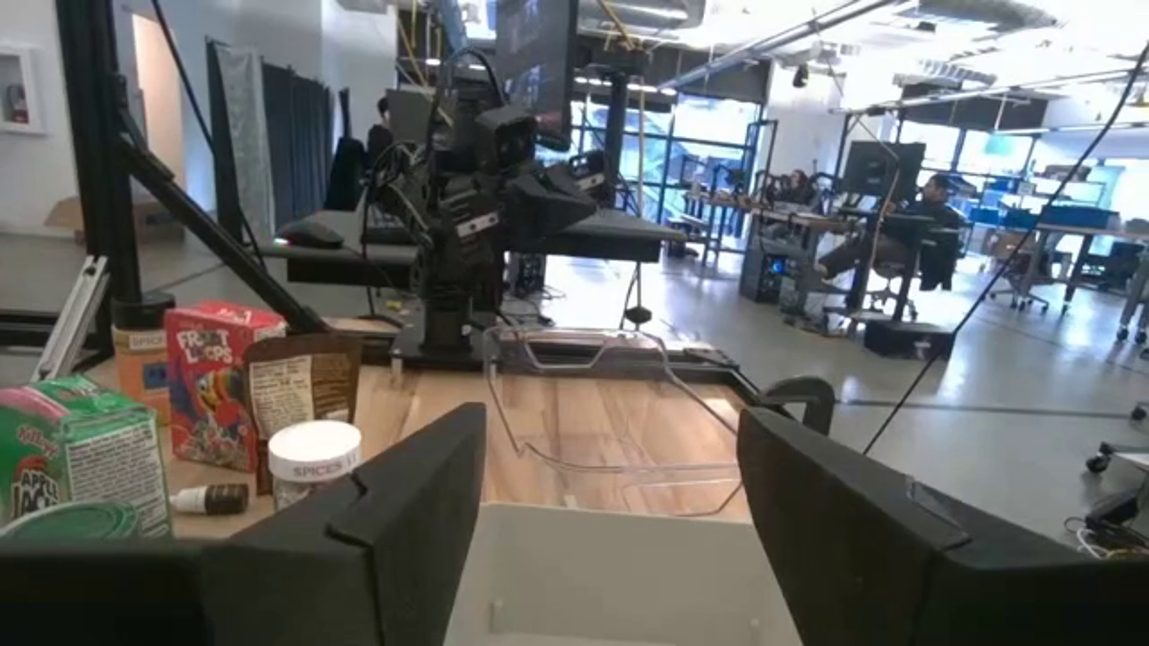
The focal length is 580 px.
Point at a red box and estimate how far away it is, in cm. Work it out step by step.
Location: (212, 329)
Edges: (198, 460), (229, 303)
Apparent size = sqrt((229 - 198)^2 + (460 - 303)^2) = 160 px
True size: about 12.5 cm
Distance from the camera = focal length * true size / apparent size = 580 * 12.5 / 160 = 45.3 cm
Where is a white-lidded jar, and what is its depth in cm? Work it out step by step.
Location: (313, 449)
Edges: (272, 474), (356, 429)
Apparent size = sqrt((356 - 272)^2 + (474 - 429)^2) = 95 px
True size: about 4.6 cm
Distance from the camera = focal length * true size / apparent size = 580 * 4.6 / 95 = 28.1 cm
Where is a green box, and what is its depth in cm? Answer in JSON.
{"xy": [78, 431], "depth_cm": 25.9}
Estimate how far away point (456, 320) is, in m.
0.701
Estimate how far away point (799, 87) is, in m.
4.639
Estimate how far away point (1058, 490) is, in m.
2.372
